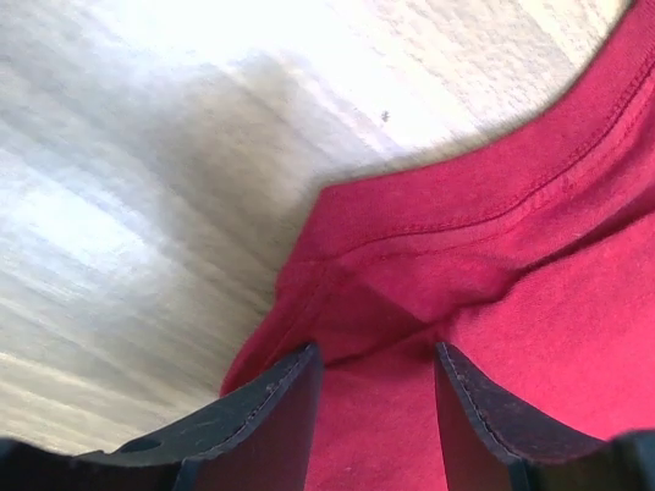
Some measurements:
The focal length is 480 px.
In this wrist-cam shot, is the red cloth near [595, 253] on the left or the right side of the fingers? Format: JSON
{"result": "right"}
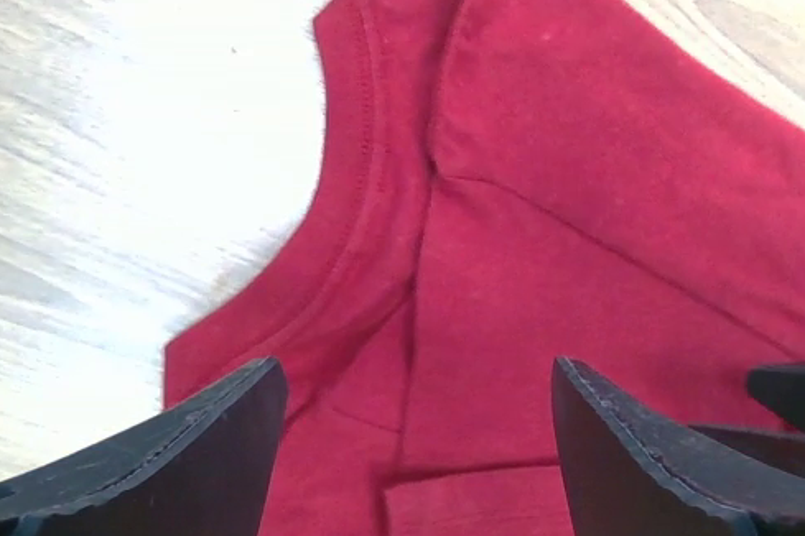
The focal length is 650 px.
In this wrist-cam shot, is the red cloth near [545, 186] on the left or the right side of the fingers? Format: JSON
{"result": "right"}
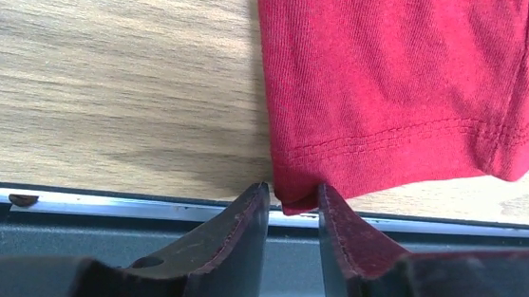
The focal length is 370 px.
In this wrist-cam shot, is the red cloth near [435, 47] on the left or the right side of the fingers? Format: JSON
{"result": "right"}
